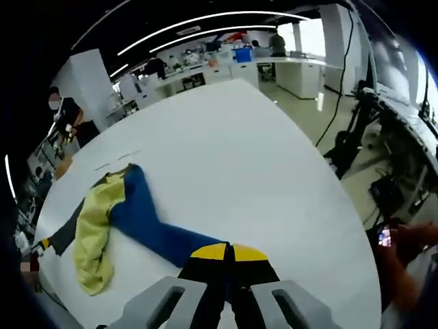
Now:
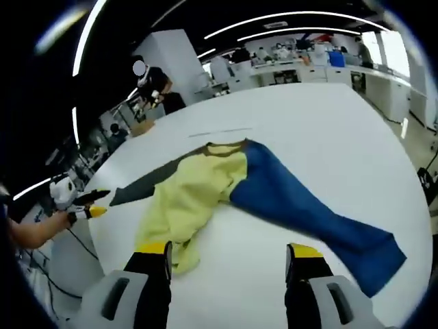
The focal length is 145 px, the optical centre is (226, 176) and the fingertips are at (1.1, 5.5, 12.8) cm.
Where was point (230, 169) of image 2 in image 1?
[113, 194]
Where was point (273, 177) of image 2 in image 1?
[143, 197]
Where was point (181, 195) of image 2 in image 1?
[84, 223]
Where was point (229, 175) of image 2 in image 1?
[113, 199]
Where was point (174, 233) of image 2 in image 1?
[90, 253]
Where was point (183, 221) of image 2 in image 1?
[92, 242]
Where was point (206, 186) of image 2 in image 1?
[96, 210]
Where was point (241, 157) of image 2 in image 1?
[120, 181]
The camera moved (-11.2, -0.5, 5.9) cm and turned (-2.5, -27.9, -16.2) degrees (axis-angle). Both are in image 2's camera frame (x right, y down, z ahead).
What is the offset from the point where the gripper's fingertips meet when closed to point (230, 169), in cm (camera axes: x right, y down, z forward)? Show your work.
In image 1: (113, 194)
Lens distortion: too large to triangulate
Depth ≈ 28.4 cm
Right of the camera = (x − centre x) × depth / focal length = (230 − 226) × 28.4 / 145 = 0.8 cm
Down from the camera = (y − centre y) × depth / focal length = (169 − 176) × 28.4 / 145 = -1.4 cm
Offset = (right, down, depth) − fingertips = (0.8, -1.4, 28.4) − (1.1, 5.5, 12.8) = (-0.3, -6.9, 15.6) cm
Is that point where the fingertips would close? no
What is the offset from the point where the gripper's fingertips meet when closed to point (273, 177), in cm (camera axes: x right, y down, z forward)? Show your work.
In image 1: (143, 197)
Lens distortion: too large to triangulate
Depth ≈ 25.0 cm
Right of the camera ≈ 8.4 cm
Down from the camera ≈ 0.1 cm
Offset = (right, down, depth) − fingertips = (8.4, 0.1, 25.0) − (1.1, 5.5, 12.8) = (7.3, -5.4, 12.2) cm
Is that point where the fingertips would close? no
